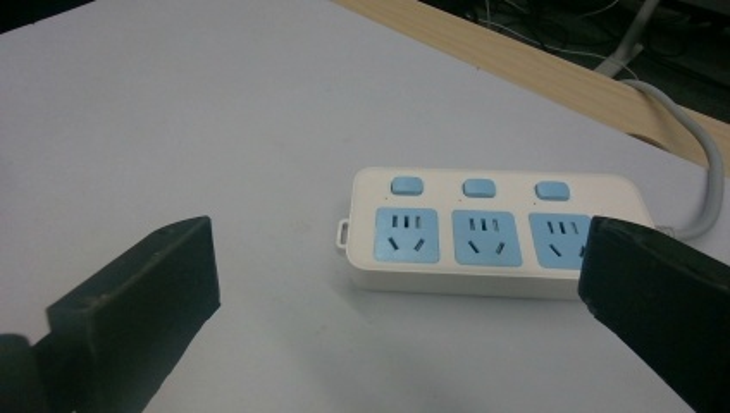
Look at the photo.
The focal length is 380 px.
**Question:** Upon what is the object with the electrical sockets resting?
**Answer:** On a pale tabletop.

**Question:** Which object lies further away from the lens, pixel column 255, row 262 or pixel column 651, row 293? Reply in plain English.
**Answer:** pixel column 255, row 262

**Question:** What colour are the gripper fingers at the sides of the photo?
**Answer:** The gripper fingers are a very dark colour, close to black.

**Question:** Camera-to-pixel column 217, row 62 range? I need it in mm. Reply in plain English.
**Answer:** Estimated at 352 millimeters.

**Question:** Pixel column 488, row 293 from the power strip near column 494, row 231, distance? I need it in mm. Reply in plain English.
**Answer:** It comes to 34 millimeters.

**Question:** If I'm looking through this camera, how far away is the power strip near column 494, row 231? I need it in mm. Reply in plain English.
**Answer:** 201 millimeters.

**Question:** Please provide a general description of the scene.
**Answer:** A power strip with three sockets and three switches lies on a plain, light surface, with its cable leading away at the right. The dark fingers of a gripper are visible at the left and right edges. In the upper right, a wood-toned edge is visible, with cables in a dark area beyond it.

